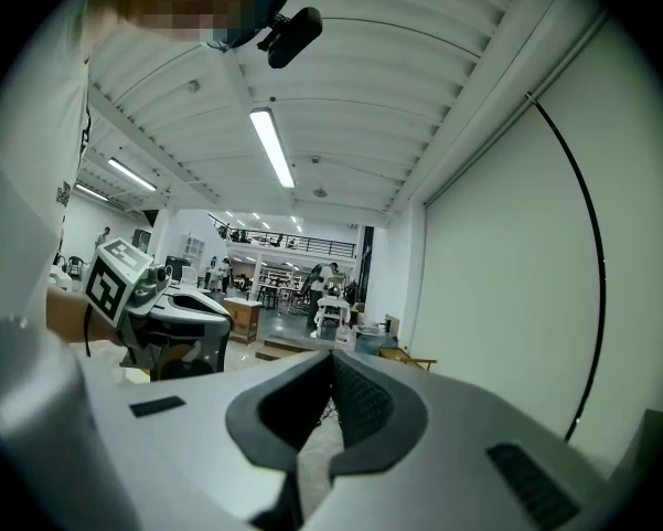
- point (221, 216) distance from viewpoint: 5.13 m.
- nearer item, point (259, 244) vs point (301, 133): Point (301, 133).
- point (259, 244) to point (397, 182) straight line: 4.43 m.
- point (397, 182) distance to camera: 2.37 m.
- closer: point (417, 294) or point (249, 329): Point (417, 294).
- depth at point (254, 160): 2.31 m.
- true distance point (221, 216) to point (301, 133): 4.89 m.
